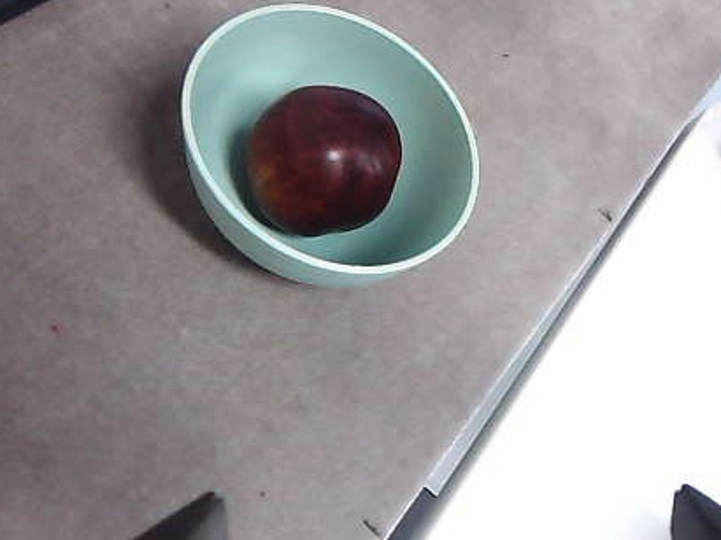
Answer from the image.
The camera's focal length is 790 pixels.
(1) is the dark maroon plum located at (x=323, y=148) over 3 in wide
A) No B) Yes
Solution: A
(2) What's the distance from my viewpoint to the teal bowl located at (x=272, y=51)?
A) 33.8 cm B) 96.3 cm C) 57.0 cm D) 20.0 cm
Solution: A
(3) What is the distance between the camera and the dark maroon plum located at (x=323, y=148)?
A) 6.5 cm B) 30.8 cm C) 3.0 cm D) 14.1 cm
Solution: B
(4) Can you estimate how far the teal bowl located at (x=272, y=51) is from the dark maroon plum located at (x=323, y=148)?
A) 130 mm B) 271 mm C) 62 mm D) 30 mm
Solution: C
